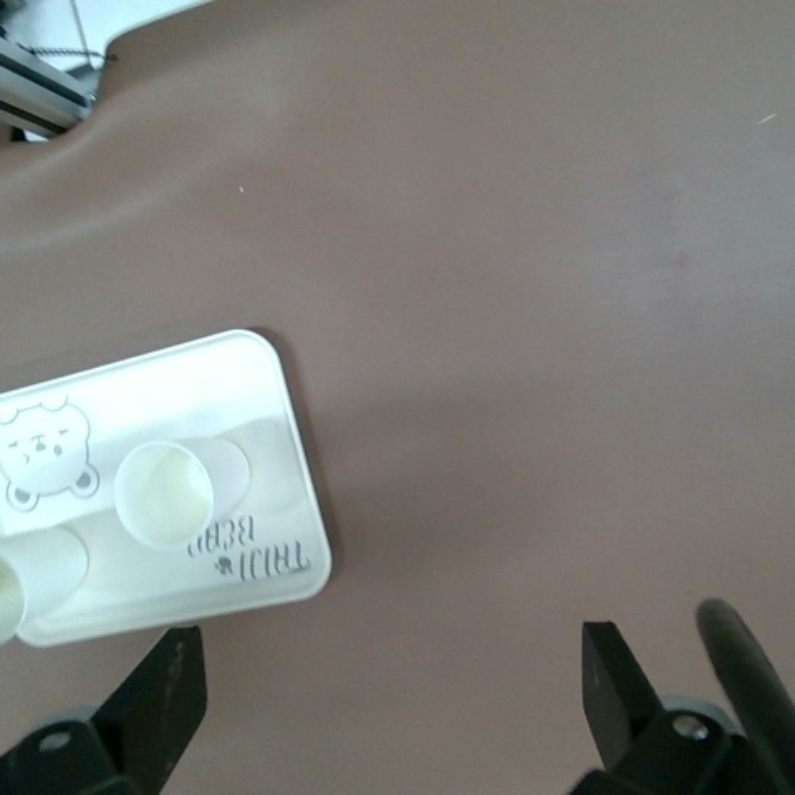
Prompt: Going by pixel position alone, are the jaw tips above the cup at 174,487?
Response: No

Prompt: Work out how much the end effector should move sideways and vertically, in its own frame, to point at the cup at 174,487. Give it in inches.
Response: Left by 7.1 inches, down by 1.6 inches

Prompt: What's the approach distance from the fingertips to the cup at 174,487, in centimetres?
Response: 31.1 centimetres

